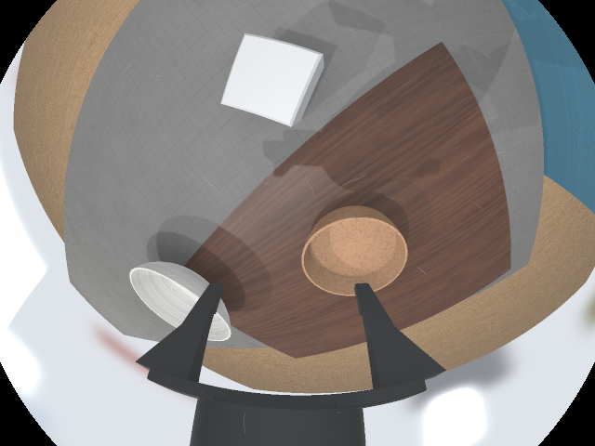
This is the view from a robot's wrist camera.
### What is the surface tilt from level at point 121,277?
0°

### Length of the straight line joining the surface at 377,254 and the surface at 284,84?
6 inches

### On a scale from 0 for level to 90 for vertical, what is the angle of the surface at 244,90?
0°

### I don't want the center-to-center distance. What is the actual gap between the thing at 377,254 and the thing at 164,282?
5 inches

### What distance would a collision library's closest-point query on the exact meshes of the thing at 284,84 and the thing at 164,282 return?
7 inches

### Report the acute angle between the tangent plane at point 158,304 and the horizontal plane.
62°

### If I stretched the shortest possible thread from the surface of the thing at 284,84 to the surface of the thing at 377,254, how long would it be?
3 inches

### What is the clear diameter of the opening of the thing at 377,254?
4 inches

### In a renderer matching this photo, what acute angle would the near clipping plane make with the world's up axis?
56°

